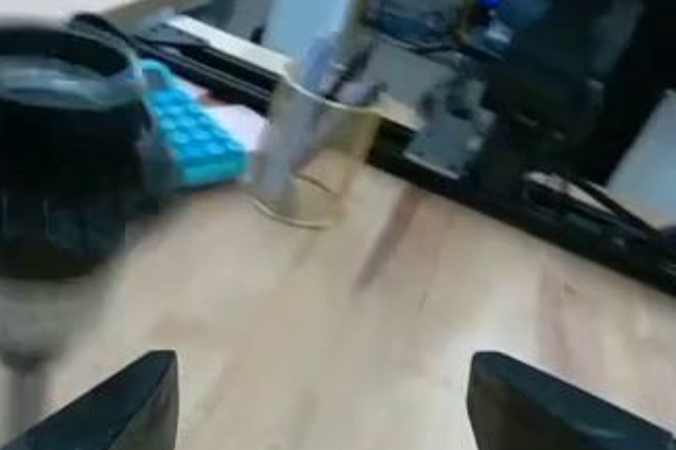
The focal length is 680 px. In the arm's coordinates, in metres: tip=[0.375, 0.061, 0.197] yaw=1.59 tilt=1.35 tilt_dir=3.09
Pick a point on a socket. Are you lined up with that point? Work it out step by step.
Socket: at (38, 117)
Where the gripper would land if it went straight down: below the image
Error right in the image ~ -0.071 m
Error up in the image ~ 0.092 m
Image right, in the arm's axes = (cos(yaw), sin(yaw)) = (cos(1.59), sin(1.59)) = (-0.019, 1.000)
Image up, in the arm's axes = (-sin(yaw), cos(yaw)) = (-1.000, -0.019)
Move = error right * image right + error up * image up = -0.071 * (-0.019, 1.000) + 0.092 * (-1.000, -0.019) = (-0.091, -0.073) m
Target = tip + move = (0.375, 0.061) + (-0.091, -0.073) = (0.284, -0.012) m
Distance to move = sqrt((-0.091)**2 + (-0.073)**2) = 0.117 m
Lined up (within 0.02 m)? 0.117 >= 0.02, so no
